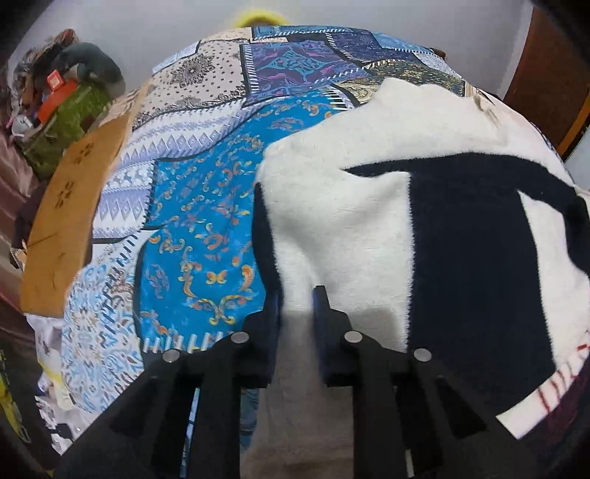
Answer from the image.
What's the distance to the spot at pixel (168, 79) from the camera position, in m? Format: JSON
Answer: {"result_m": 0.332}
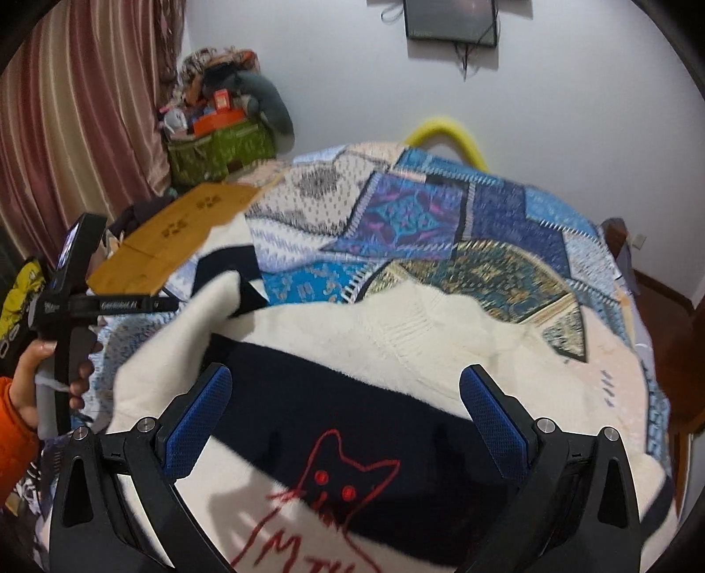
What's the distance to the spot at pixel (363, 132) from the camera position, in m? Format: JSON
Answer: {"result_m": 1.240}
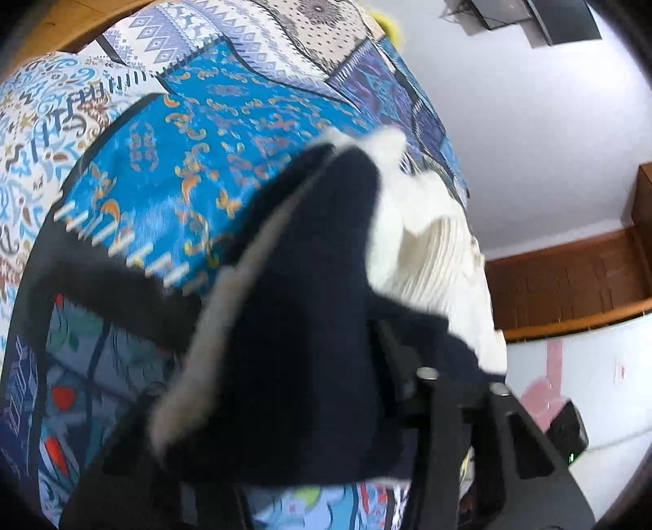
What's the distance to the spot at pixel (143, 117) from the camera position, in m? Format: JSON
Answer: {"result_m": 0.102}
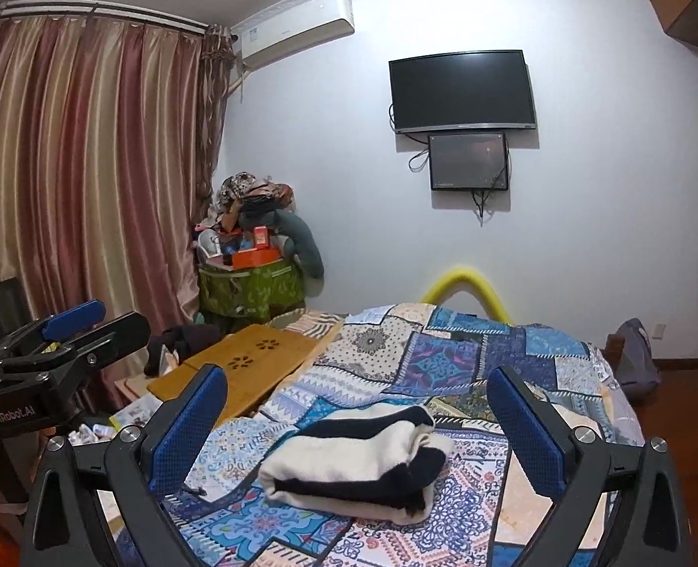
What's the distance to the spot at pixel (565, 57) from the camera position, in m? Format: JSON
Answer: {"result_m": 0.962}
